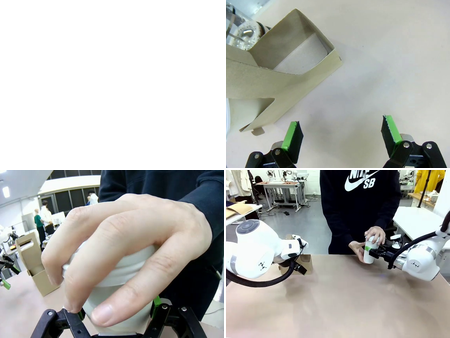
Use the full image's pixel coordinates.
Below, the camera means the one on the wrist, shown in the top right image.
Estimate the camera's range to the surface at x=303, y=82.

Its depth is about 19.5 cm.

Estimate how far from the lens the surface at x=429, y=164 is.

Estimated at 7.0 cm.

What's the front-to-back distance from the surface at x=271, y=102 to the surface at x=375, y=107, relative to the camera?

Depth difference is 4.7 cm.

